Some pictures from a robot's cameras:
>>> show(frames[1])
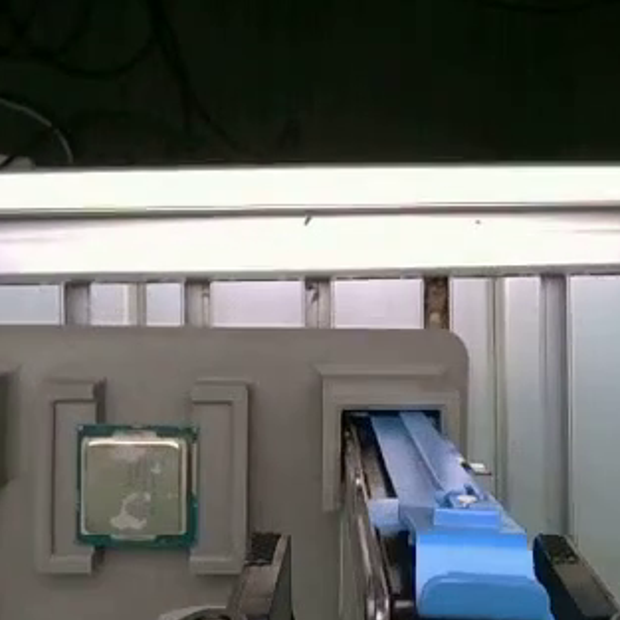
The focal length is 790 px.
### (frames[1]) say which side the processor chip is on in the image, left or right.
left

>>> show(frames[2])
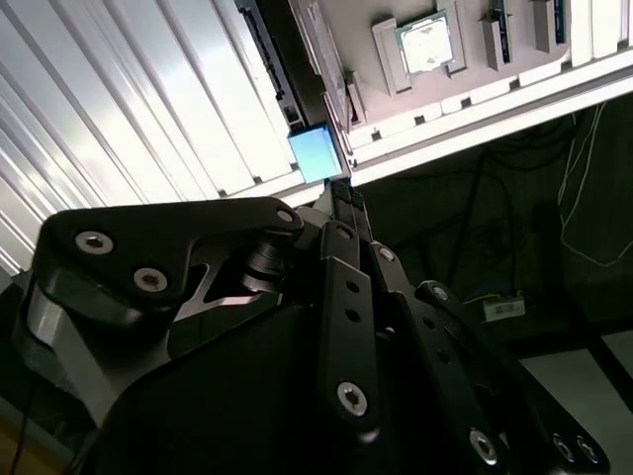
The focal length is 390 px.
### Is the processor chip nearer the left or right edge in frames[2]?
right

